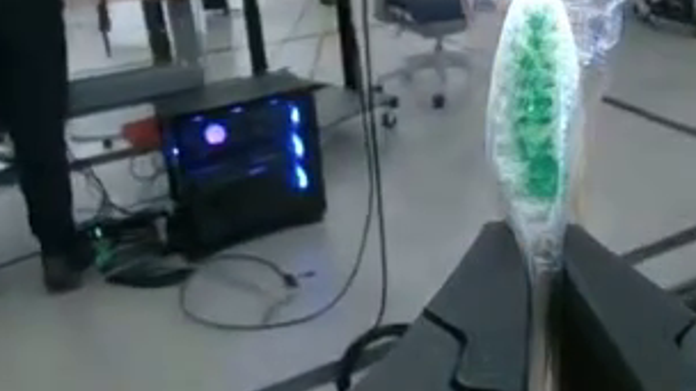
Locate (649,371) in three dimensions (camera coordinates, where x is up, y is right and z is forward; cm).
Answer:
(-1.5, 2.6, 6.3)

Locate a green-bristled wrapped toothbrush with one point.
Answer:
(534, 126)

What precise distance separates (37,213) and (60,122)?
0.284 meters

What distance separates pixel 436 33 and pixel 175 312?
75.79 inches

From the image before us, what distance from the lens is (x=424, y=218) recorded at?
2.550m

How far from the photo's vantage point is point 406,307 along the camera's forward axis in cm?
208.2

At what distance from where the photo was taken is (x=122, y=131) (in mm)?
2707

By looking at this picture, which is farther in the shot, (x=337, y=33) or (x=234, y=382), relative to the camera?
(x=337, y=33)

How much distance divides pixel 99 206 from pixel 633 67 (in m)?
2.861

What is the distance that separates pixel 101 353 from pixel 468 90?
2318 mm

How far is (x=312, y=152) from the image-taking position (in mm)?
2559

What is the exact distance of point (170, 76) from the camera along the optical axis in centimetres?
252.3

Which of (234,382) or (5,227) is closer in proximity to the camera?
(234,382)

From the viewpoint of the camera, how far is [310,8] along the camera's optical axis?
12.213 feet

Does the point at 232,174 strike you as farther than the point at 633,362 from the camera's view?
Yes

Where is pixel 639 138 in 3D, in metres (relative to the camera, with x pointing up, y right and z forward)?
(0.241, 1.248, 3.024)

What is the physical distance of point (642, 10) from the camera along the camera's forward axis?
4.885m

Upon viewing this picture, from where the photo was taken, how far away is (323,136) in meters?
3.377
